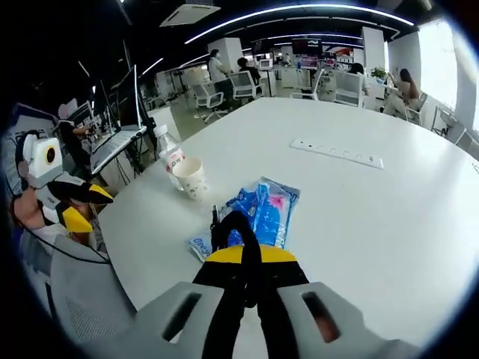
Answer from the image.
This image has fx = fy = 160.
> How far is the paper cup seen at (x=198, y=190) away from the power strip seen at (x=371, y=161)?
0.470 m
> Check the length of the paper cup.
0.101 m
